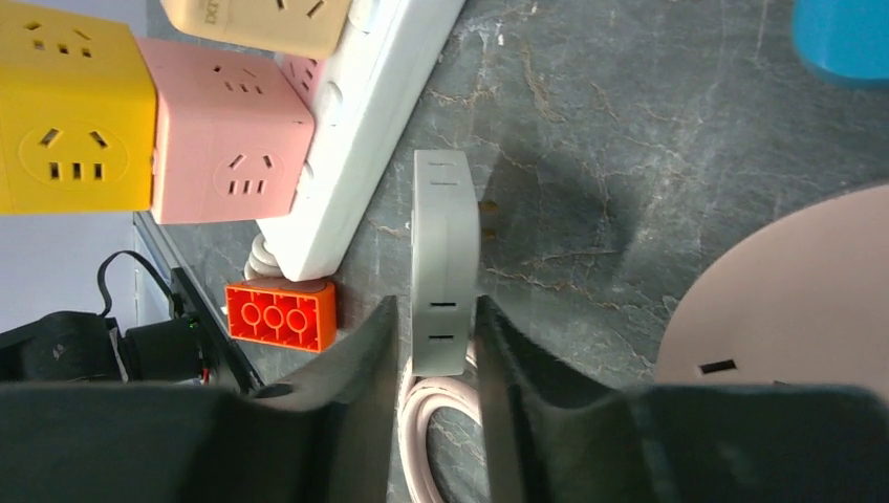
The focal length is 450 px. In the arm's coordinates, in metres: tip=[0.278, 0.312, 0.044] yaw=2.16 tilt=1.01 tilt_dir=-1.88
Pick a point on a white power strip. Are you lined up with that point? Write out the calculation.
White power strip: pixel (368, 83)
Spot straight below the gripper: (507, 285)
Gap right in the image: about -0.045 m
Gap up in the image: about 0.077 m
Image right, in the arm's axes = (cos(yaw), sin(yaw)) = (cos(2.16), sin(2.16)) = (-0.556, 0.831)
Image up, in the arm's axes = (-sin(yaw), cos(yaw)) = (-0.831, -0.556)
Move = gap right * image right + gap up * image up = -0.045 * (-0.556, 0.831) + 0.077 * (-0.831, -0.556) = (-0.039, -0.080) m
Target = tip + move = (0.278, 0.312) + (-0.039, -0.080) = (0.239, 0.232) m
Length of the move = sqrt((-0.039)^2 + (-0.080)^2) = 0.089 m
Lined up (within 0.02 m)? 0.089 >= 0.02, so no
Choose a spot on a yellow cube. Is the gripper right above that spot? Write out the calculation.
Yellow cube: pixel (79, 100)
Spot straight below the gripper: (507, 285)
Gap right in the image: about -0.096 m
Gap up in the image: about 0.067 m
Image right, in the arm's axes = (cos(yaw), sin(yaw)) = (cos(2.16), sin(2.16)) = (-0.556, 0.831)
Image up, in the arm's axes = (-sin(yaw), cos(yaw)) = (-0.831, -0.556)
Move = gap right * image right + gap up * image up = -0.096 * (-0.556, 0.831) + 0.067 * (-0.831, -0.556) = (-0.002, -0.117) m
Target = tip + move = (0.278, 0.312) + (-0.002, -0.117) = (0.276, 0.195) m
Length of the move = sqrt((-0.002)^2 + (-0.117)^2) = 0.117 m
Lined up (within 0.02 m)? 0.117 >= 0.02, so no
